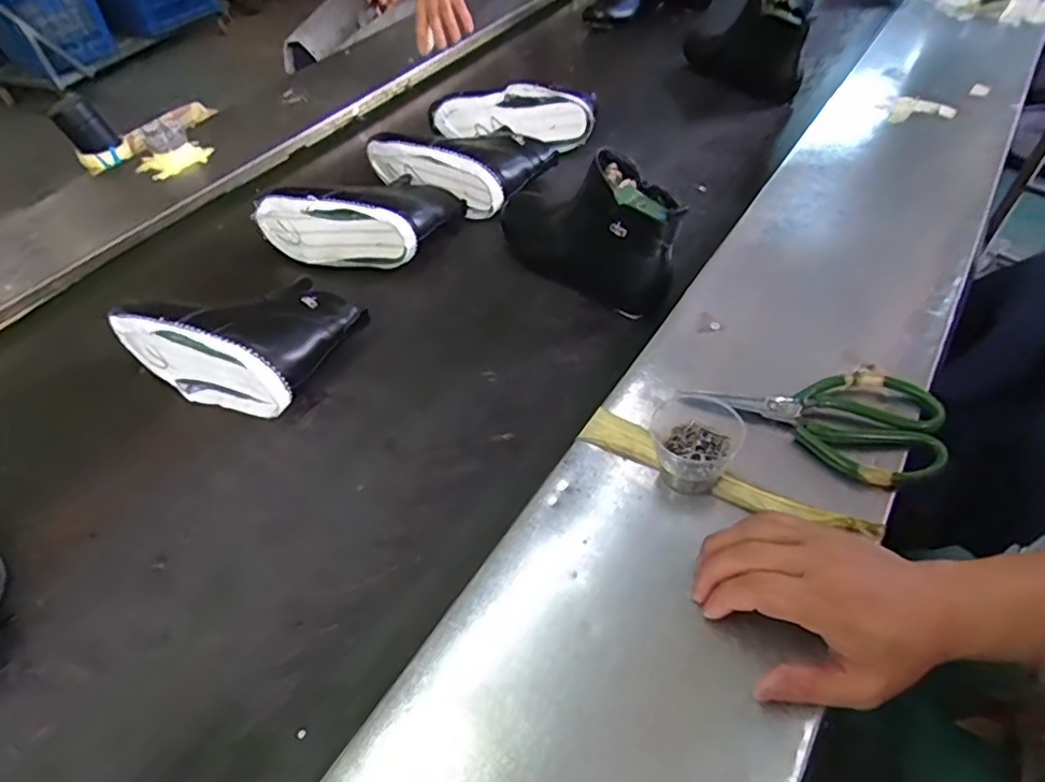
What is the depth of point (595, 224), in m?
0.65
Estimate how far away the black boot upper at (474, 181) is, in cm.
87.1
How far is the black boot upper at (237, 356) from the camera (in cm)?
65.2
